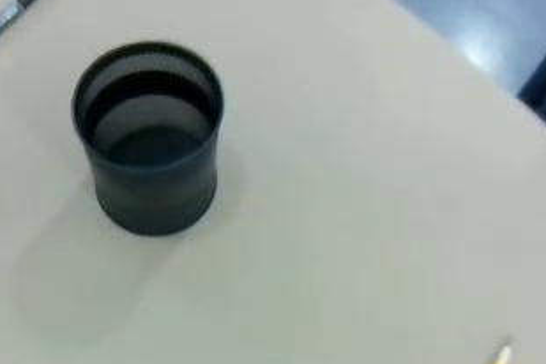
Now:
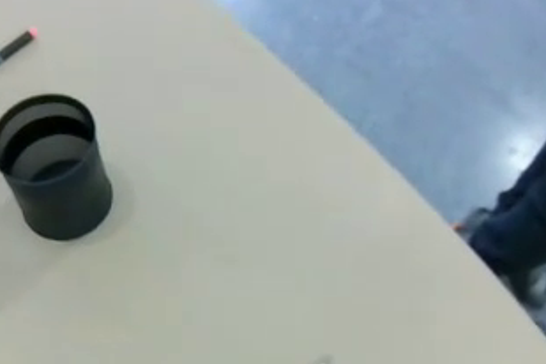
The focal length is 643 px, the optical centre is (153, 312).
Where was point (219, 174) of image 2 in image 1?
[341, 125]
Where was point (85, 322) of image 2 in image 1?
[222, 337]
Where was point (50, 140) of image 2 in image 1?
[134, 103]
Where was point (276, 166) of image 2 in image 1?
[402, 110]
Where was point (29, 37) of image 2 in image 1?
out of view
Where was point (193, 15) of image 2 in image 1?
out of view
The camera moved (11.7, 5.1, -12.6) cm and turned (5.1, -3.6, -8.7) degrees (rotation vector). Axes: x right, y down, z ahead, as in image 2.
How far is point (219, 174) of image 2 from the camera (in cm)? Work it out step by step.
Same point in image 1: (341, 125)
Lens distortion: too large to triangulate
Estimated depth ≈ 55.4 cm
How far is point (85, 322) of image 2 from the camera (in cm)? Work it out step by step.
Same point in image 1: (222, 337)
Lens distortion: small
With the camera's turn undone = (222, 337) rotated by (-5.1, 3.6, 8.7) degrees = (255, 408)
Parallax in x = 255 − 85 = 170 px
Pixels from centre = 255 − 153 = 102 px
Depth = (focal length × move right − pixels from centre × move ahead) ÷ parallax = (643 × 11.7 − 102 × (-12.6)) ÷ 170 = (7523.1 − (-1285.2)) ÷ 170 = 8808.3 ÷ 170 = 51.8 cm
